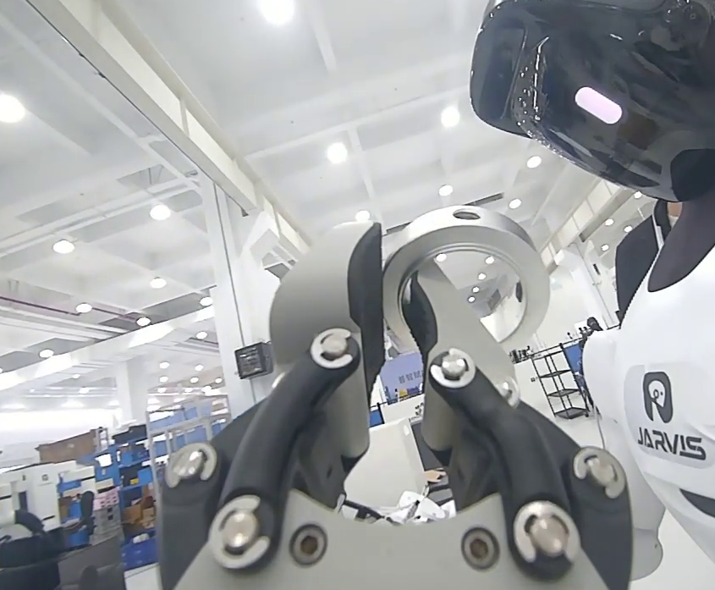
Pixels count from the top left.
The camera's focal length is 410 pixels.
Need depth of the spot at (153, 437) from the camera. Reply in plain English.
The camera sees the spot at (153, 437) at a depth of 6.36 m.
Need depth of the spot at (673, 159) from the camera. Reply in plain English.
The camera sees the spot at (673, 159) at a depth of 0.27 m.
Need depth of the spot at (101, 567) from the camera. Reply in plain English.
The camera sees the spot at (101, 567) at a depth of 3.96 m.
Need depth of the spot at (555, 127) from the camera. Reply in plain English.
The camera sees the spot at (555, 127) at a depth of 0.32 m.
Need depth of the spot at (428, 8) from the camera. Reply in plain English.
The camera sees the spot at (428, 8) at a depth of 4.12 m.
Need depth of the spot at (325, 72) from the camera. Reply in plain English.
The camera sees the spot at (325, 72) at a depth of 4.62 m.
